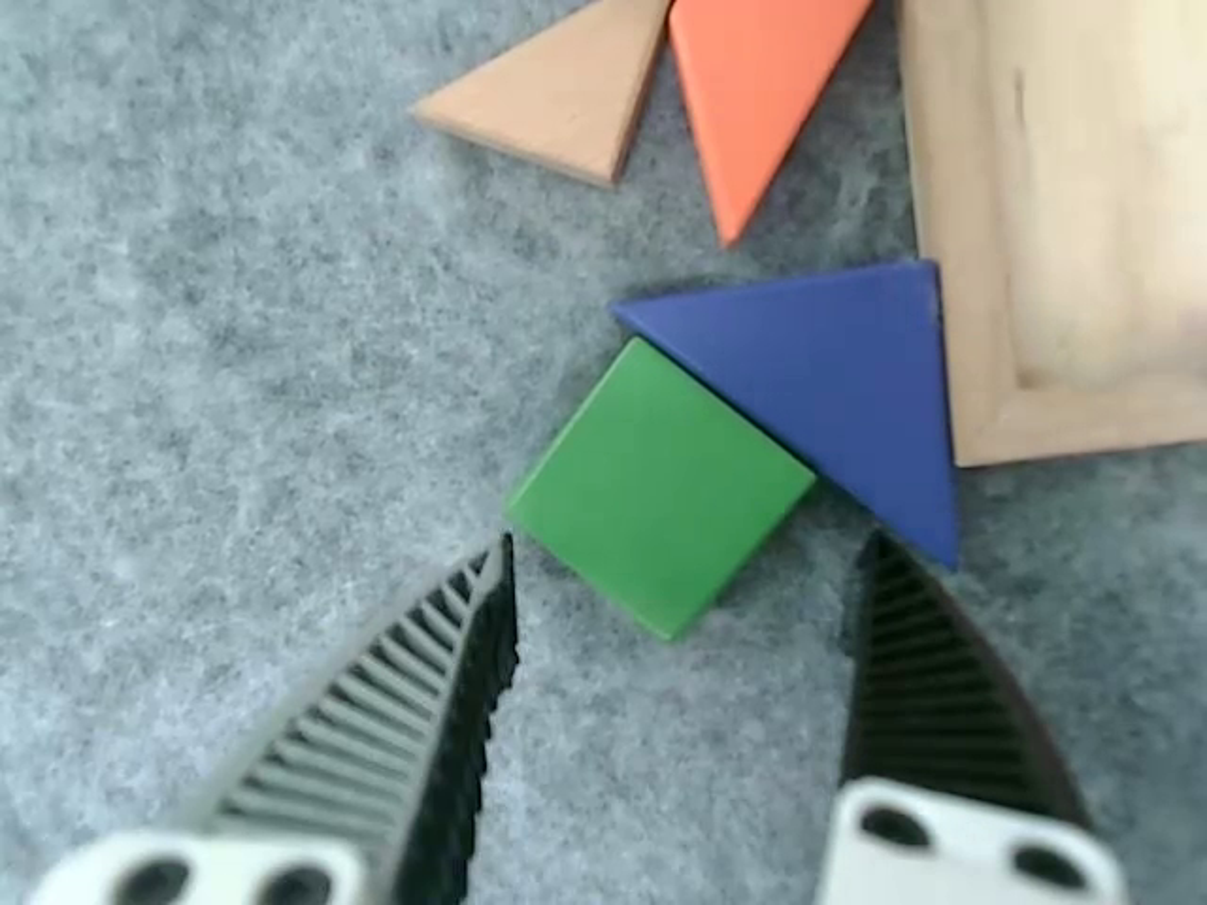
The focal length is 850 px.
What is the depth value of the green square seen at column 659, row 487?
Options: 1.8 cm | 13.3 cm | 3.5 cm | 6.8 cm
13.3 cm
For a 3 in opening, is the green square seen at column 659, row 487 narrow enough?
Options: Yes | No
Yes
